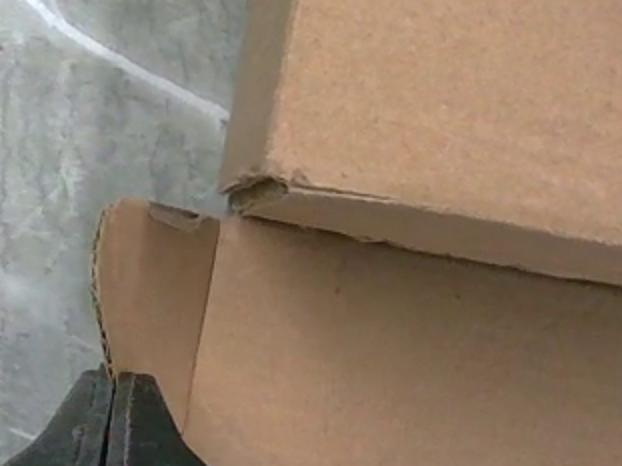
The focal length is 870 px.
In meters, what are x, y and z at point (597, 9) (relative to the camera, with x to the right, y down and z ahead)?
(0.035, -0.028, 0.117)

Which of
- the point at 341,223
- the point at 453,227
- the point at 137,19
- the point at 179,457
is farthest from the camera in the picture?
the point at 137,19

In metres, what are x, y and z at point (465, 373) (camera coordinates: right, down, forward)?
(0.030, 0.028, 0.182)

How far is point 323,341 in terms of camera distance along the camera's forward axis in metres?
0.177

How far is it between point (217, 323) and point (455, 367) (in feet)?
0.160

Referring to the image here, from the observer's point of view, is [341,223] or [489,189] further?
[341,223]

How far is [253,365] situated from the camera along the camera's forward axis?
174mm

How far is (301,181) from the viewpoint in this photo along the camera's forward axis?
110 millimetres

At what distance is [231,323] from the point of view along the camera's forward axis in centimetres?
17.4

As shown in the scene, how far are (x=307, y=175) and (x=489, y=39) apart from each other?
28 millimetres

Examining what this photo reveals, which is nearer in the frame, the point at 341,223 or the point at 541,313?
the point at 341,223

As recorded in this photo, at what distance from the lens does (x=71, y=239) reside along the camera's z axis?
17.2 centimetres

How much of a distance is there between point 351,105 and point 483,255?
58 millimetres

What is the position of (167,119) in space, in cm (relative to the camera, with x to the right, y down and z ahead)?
(-2.9, -2.3, 17.5)

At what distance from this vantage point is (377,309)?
7.03 inches

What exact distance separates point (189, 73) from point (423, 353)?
73 millimetres

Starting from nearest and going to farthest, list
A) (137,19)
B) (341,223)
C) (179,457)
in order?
(179,457) → (341,223) → (137,19)

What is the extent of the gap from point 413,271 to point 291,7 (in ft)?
0.266

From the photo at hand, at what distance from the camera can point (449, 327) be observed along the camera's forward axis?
181 mm

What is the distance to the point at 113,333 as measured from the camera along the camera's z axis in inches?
6.71

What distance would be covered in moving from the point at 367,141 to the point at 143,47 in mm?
78

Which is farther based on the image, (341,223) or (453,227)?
(341,223)

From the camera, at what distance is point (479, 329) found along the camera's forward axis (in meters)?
0.182
